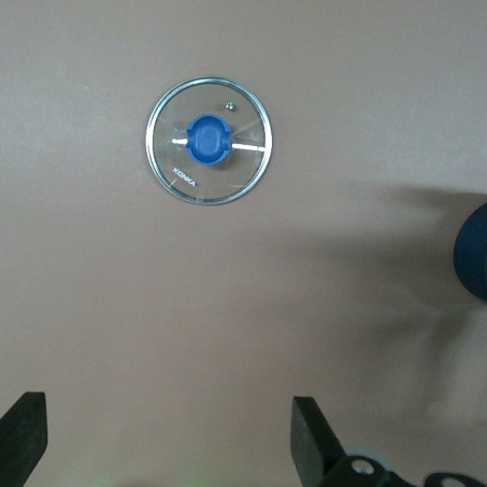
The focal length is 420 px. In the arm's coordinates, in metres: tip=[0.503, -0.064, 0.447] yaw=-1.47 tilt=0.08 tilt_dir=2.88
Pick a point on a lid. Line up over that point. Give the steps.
Lid: pixel (208, 128)
Going straight down, the gripper lands at: (197, 255)
Error right in the image ~ 0.017 m
Error up in the image ~ 0.170 m
Image right, in the arm's axes = (cos(yaw), sin(yaw)) = (cos(-1.47), sin(-1.47)) = (0.101, -0.995)
Image up, in the arm's axes = (-sin(yaw), cos(yaw)) = (0.995, 0.101)
Move = error right * image right + error up * image up = 0.017 * (0.101, -0.995) + 0.170 * (0.995, 0.101) = (0.171, 0.000) m
New position = tip + move = (0.503, -0.064) + (0.171, 0.000) = (0.674, -0.064) m
Distance to move = sqrt(0.171**2 + 0.000**2) = 0.171 m
Lined up before moving (within 0.02 m)? 0.171 >= 0.02, so no
